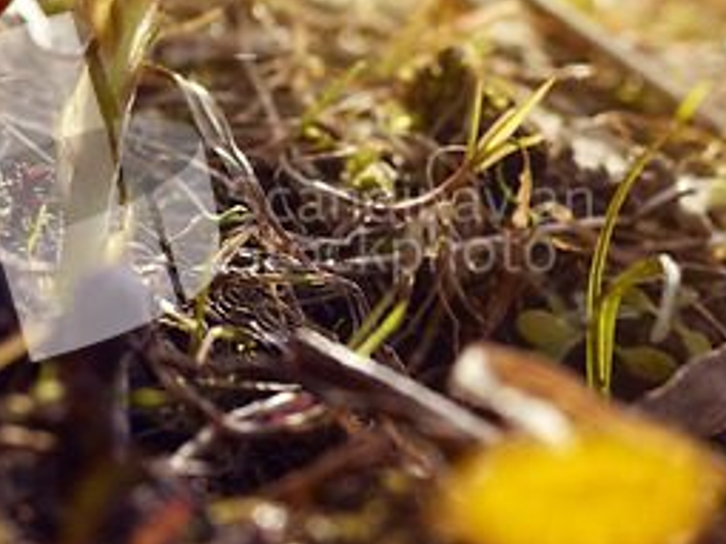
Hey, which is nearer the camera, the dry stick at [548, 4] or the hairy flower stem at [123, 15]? the hairy flower stem
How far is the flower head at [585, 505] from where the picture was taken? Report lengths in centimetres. 13.9 cm
